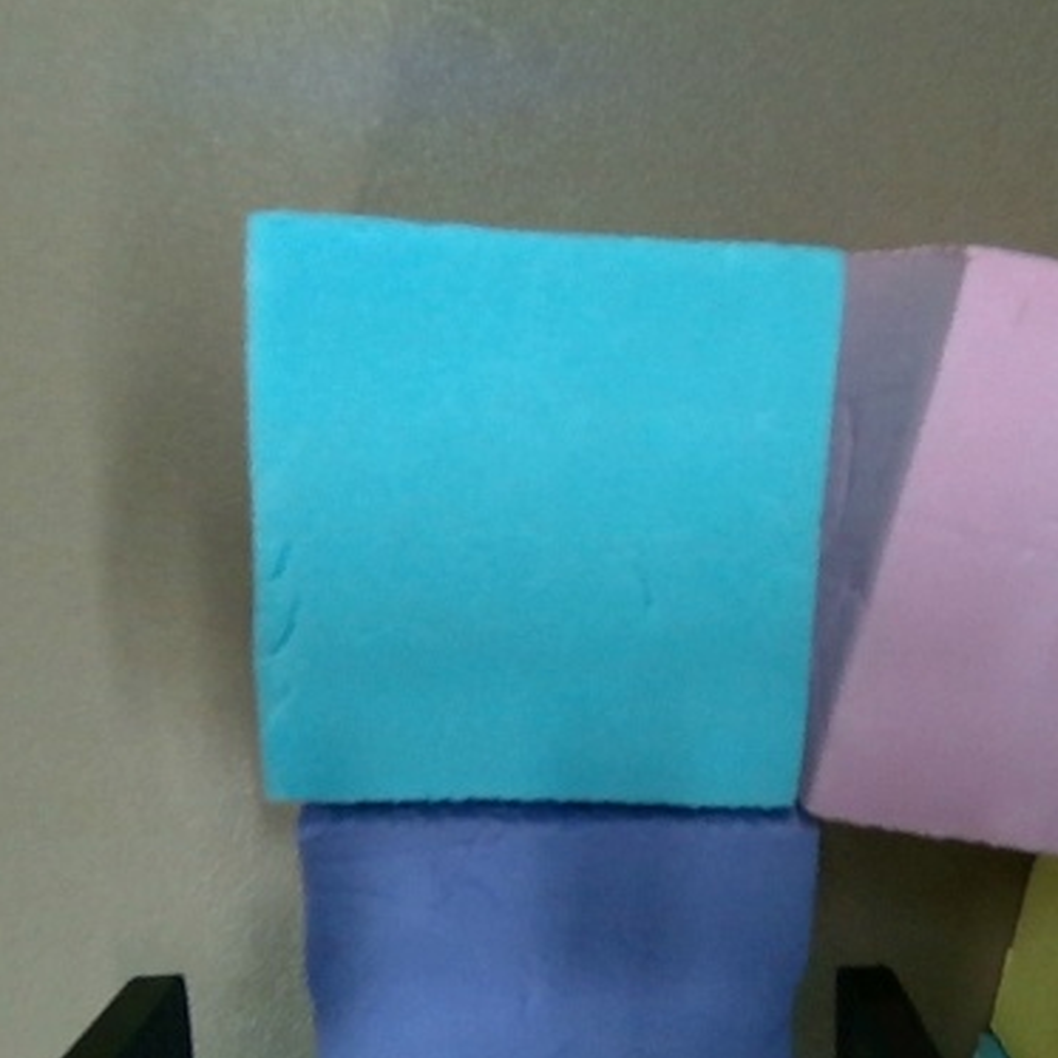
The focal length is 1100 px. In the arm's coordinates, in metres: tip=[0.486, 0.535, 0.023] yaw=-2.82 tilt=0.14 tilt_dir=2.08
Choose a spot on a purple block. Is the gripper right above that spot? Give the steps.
Purple block: at (560, 1036)
Going straight down, the gripper lands at: (516, 982)
Offset right in the picture: about 0.007 m
Offset up in the picture: about 0.021 m (measured in the arm's xy plane; from this camera angle, the point appears below the landing spot)
Picture right, in the arm's axes = (cos(yaw), sin(yaw)) = (cos(-2.82), sin(-2.82)) = (-0.949, -0.316)
Picture up, in the arm's axes = (-sin(yaw), cos(yaw)) = (0.316, -0.949)
Move = offset right * picture right + offset up * picture up = 0.007 * (-0.949, -0.316) + 0.021 * (0.316, -0.949) = (0.000, -0.022) m
Target = tip + move = (0.486, 0.535) + (0.000, -0.022) = (0.486, 0.513) m
Length of the move = sqrt(0.000^2 + (-0.022)^2) = 0.022 m
Lined up (within 0.02 m)? 0.022 >= 0.02, so no
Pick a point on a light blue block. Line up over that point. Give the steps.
Light blue block: at (540, 509)
Going straight down, the gripper lands at: (516, 982)
Offset right in the picture: about 0.005 m
Offset up in the picture: about 0.079 m
Picture right, in the arm's axes = (cos(yaw), sin(yaw)) = (cos(-2.82), sin(-2.82)) = (-0.949, -0.316)
Picture up, in the arm's axes = (-sin(yaw), cos(yaw)) = (0.316, -0.949)
Move = offset right * picture right + offset up * picture up = 0.005 * (-0.949, -0.316) + 0.079 * (0.316, -0.949) = (0.020, -0.077) m
Target = tip + move = (0.486, 0.535) + (0.020, -0.077) = (0.506, 0.458) m
Length of the move = sqrt(0.020^2 + (-0.077)^2) = 0.080 m
Already lined up (within 0.02 m)? 0.080 >= 0.02, so no
